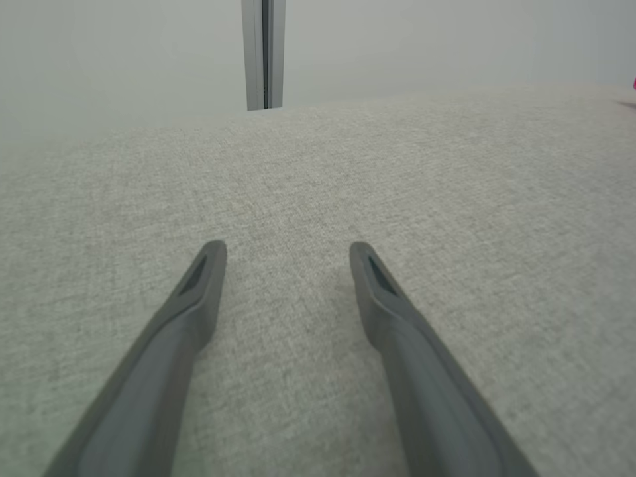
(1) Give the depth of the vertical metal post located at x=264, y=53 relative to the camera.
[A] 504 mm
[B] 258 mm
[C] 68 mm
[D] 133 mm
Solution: A
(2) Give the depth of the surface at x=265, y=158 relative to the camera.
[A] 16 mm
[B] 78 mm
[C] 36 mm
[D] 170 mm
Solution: D
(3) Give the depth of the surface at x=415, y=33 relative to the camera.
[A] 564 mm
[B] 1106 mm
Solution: A
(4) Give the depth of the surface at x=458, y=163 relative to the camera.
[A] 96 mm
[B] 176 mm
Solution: B
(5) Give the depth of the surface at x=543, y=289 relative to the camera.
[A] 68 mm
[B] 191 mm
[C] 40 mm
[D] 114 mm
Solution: D
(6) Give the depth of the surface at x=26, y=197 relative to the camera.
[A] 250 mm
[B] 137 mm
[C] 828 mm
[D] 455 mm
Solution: B
